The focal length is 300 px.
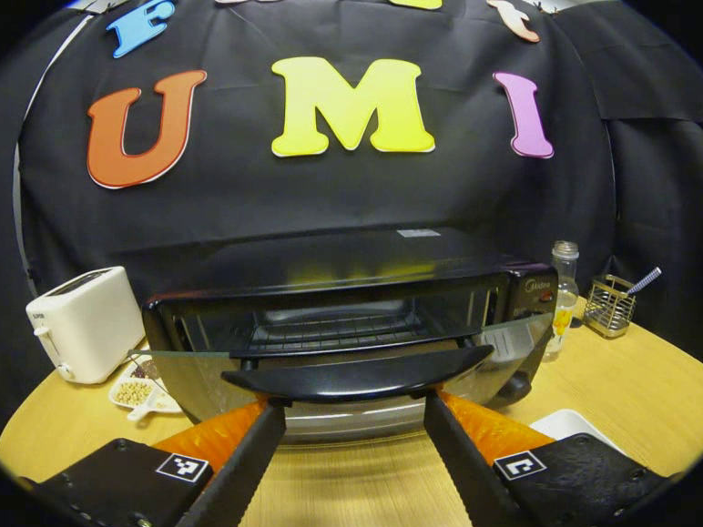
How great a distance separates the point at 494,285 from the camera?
0.177m

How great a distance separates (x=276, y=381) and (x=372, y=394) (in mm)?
41

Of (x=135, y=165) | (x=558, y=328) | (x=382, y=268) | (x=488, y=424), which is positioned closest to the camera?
(x=488, y=424)

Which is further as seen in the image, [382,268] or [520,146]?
[520,146]

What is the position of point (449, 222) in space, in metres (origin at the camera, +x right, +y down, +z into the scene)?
(0.192, -0.092, 0.544)

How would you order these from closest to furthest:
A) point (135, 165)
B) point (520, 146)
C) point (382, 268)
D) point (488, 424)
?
1. point (488, 424)
2. point (382, 268)
3. point (135, 165)
4. point (520, 146)

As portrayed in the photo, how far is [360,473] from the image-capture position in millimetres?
188

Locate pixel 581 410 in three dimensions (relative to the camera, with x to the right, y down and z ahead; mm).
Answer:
(254, 181, 205)

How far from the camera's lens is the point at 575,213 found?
0.572 meters

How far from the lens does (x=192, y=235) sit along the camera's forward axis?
0.472m

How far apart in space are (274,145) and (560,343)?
1.864 feet

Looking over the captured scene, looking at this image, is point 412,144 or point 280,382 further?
point 412,144

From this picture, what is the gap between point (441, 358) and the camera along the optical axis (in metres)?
0.116

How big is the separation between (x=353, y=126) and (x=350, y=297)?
0.445 meters

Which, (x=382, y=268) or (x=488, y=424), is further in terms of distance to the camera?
(x=382, y=268)

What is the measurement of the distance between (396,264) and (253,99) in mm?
482

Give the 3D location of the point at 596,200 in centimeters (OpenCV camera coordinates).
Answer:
(65.0, -20.0, 55.6)

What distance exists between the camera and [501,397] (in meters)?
0.212

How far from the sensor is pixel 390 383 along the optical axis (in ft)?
0.342

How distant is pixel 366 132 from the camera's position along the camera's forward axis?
0.492 metres

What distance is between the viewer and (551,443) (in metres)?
0.061

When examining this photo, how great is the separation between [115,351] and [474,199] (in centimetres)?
72.5

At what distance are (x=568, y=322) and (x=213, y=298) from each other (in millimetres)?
380
